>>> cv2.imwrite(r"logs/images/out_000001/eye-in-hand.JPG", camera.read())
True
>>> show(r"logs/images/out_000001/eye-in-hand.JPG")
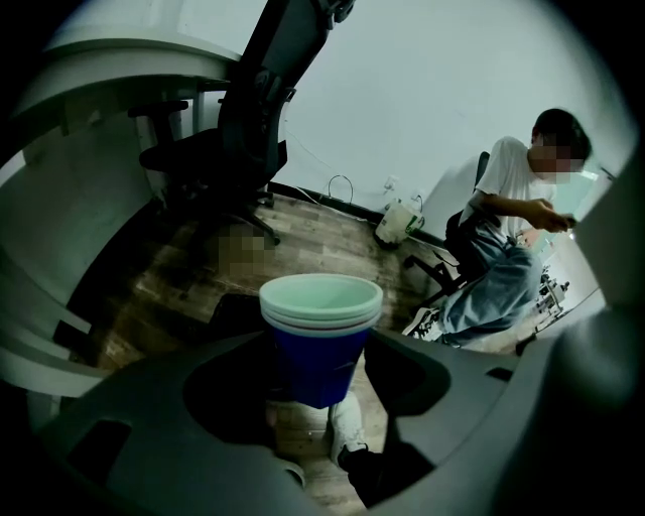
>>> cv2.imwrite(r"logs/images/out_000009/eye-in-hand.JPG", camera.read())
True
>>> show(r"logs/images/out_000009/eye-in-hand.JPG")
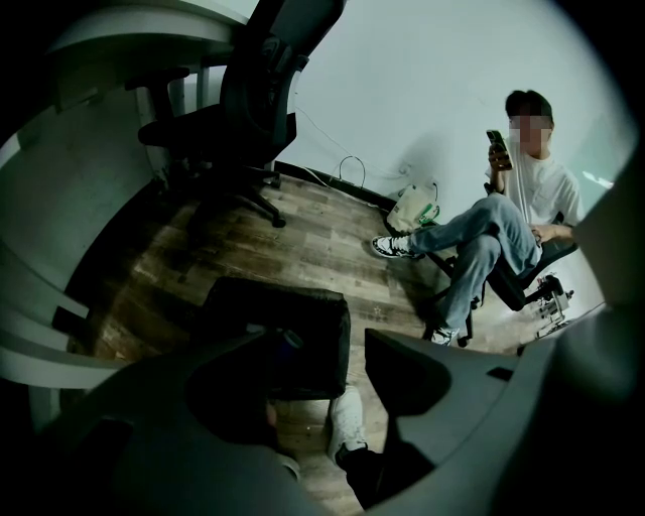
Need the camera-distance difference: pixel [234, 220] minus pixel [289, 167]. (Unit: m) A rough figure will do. Roughly -0.30 m
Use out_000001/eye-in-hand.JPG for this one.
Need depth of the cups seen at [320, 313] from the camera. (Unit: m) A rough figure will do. Roughly 0.06 m
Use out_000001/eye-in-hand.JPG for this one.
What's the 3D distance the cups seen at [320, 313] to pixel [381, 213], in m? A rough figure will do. Roughly 1.33 m
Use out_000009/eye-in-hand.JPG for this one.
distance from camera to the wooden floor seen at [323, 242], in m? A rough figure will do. Roughly 0.79 m
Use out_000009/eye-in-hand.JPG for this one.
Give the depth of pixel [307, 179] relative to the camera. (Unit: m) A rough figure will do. Roughly 1.07 m
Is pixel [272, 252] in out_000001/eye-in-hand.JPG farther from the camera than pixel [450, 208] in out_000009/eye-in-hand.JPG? No
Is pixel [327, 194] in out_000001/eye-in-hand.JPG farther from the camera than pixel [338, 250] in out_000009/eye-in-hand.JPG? Yes
